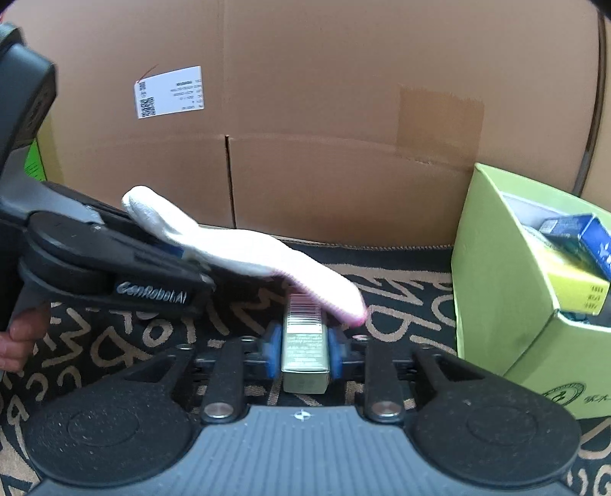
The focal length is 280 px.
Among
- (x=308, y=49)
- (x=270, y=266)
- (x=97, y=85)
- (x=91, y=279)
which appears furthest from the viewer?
(x=97, y=85)

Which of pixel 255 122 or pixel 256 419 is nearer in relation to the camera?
pixel 256 419

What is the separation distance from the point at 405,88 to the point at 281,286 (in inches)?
7.61

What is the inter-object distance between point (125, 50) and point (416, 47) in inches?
11.77

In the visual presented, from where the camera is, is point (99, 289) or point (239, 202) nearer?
point (99, 289)

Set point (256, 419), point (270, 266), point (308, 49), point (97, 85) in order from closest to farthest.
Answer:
point (256, 419), point (270, 266), point (308, 49), point (97, 85)

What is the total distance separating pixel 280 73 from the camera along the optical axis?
20.8cm

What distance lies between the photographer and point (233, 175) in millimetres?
278

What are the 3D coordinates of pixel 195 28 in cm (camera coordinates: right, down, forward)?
(-10.0, -21.7, 18.8)

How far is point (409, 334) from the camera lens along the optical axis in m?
0.19

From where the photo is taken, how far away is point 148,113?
251 mm

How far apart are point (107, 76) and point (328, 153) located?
0.945ft

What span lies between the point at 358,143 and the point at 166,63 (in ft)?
0.70

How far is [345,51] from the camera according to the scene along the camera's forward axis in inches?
7.31

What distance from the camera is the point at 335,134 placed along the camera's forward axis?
232 mm

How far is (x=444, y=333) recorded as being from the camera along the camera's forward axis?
7.29 inches

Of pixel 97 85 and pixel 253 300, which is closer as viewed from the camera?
pixel 253 300

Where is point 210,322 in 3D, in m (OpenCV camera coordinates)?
(-0.063, 0.045, 0.187)

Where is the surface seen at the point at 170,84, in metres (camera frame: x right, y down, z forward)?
(-0.135, -0.178, 0.228)

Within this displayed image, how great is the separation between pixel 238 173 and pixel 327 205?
9.6 cm

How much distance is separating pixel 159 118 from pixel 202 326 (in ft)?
0.75

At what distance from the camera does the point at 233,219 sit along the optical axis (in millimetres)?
313

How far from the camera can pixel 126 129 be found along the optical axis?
26.8 centimetres
